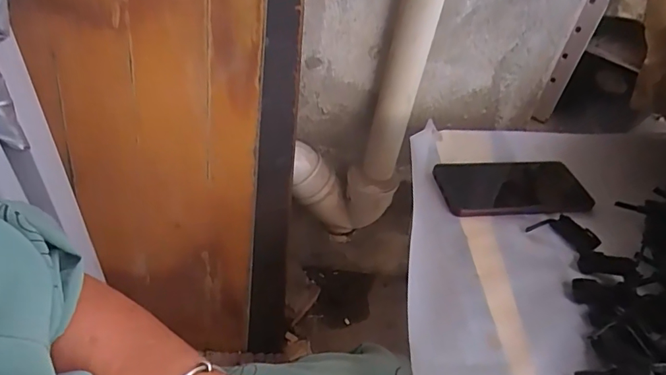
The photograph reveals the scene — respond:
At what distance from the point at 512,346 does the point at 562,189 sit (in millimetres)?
217

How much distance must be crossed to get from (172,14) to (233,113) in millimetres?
134

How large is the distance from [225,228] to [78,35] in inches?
12.28

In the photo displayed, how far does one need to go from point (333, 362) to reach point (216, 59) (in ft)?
1.21

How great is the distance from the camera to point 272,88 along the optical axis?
24.79 inches

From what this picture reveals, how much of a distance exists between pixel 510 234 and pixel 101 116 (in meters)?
0.53

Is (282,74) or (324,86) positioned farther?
(324,86)

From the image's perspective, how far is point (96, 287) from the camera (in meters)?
0.30

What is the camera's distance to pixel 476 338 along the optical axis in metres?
0.38

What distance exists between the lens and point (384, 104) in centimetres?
65.3

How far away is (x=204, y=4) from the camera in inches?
21.22

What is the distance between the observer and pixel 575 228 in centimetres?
47.6

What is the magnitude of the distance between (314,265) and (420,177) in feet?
1.67

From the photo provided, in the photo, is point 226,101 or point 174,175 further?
point 174,175

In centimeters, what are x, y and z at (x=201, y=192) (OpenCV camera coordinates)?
(-18.8, 0.7, 66.7)

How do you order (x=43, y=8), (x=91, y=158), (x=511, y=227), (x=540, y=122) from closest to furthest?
(x=511, y=227), (x=43, y=8), (x=91, y=158), (x=540, y=122)

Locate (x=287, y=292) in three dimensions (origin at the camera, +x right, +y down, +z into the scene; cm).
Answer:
(-8.6, 19.8, 87.9)

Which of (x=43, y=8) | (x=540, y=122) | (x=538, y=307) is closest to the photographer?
(x=538, y=307)

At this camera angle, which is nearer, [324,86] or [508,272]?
[508,272]

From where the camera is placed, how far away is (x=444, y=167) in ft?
1.73

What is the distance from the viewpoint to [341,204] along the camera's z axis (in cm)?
75.5

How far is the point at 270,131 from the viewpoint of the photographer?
664 mm

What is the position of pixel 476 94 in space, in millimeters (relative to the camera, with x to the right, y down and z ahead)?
(207, -134, 674)
